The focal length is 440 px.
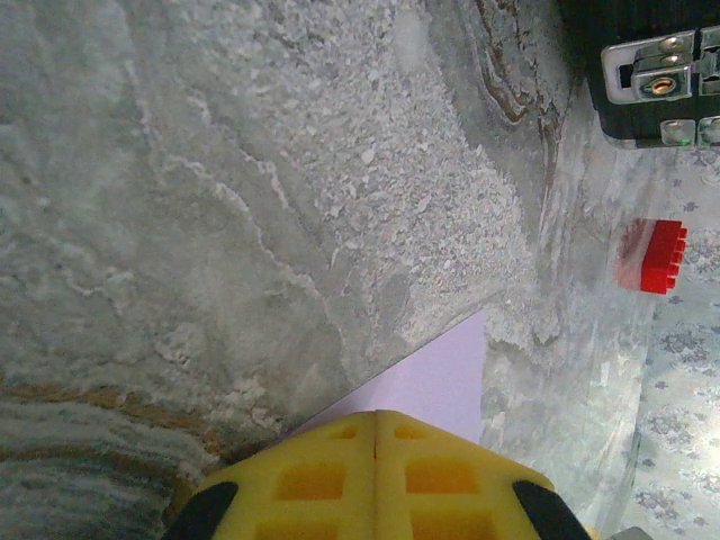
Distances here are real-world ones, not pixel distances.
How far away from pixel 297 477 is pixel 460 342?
0.072 metres

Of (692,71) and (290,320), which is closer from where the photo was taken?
(290,320)

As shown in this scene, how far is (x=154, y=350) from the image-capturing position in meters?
0.060

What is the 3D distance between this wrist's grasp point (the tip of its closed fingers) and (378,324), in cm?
2.4

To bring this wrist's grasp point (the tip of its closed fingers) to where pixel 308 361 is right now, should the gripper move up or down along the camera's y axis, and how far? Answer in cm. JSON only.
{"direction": "up", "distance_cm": 1.8}

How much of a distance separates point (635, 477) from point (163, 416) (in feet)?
2.396

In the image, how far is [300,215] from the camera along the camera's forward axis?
0.076 m

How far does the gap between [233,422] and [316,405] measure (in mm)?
19

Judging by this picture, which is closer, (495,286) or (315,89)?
(315,89)

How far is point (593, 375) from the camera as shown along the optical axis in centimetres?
28.9

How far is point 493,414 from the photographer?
6.31 inches

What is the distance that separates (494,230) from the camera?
0.137 m

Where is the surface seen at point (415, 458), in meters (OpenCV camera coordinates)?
(0.008, 0.030, 0.071)

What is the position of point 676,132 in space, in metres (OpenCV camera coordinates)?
(0.114, -0.051, 0.160)

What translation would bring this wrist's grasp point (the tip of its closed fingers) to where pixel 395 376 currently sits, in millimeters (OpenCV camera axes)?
(6, -10, 13)

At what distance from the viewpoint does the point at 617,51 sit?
13.5cm

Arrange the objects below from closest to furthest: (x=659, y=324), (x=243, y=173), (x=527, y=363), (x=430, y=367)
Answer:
(x=243, y=173), (x=430, y=367), (x=527, y=363), (x=659, y=324)

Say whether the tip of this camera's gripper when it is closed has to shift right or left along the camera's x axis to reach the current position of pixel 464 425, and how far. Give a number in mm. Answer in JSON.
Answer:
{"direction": "right", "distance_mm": 30}

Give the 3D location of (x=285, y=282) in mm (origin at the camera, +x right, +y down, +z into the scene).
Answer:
(-14, 2, 76)

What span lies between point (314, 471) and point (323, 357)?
0.070 ft

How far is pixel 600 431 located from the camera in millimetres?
342

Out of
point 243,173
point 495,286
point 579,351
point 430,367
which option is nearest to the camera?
point 243,173

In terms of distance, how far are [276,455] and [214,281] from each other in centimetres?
3.0

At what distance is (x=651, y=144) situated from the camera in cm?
17.2

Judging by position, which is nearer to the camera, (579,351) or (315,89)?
(315,89)

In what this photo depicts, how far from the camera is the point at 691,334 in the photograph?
538mm
